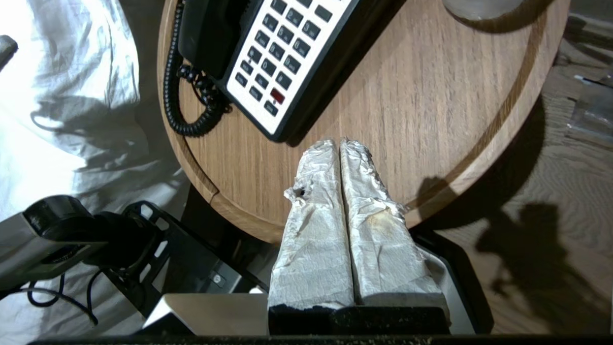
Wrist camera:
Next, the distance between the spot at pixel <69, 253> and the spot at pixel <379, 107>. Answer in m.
Close to 0.462 meters.
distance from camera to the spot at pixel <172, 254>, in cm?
56.2 centimeters from the camera.
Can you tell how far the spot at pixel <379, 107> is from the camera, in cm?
About 27.3 centimeters.
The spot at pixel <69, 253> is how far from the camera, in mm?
Its depth is about 452 millimeters.
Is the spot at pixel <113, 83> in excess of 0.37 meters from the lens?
yes
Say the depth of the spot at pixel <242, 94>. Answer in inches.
Estimated at 11.9 inches.
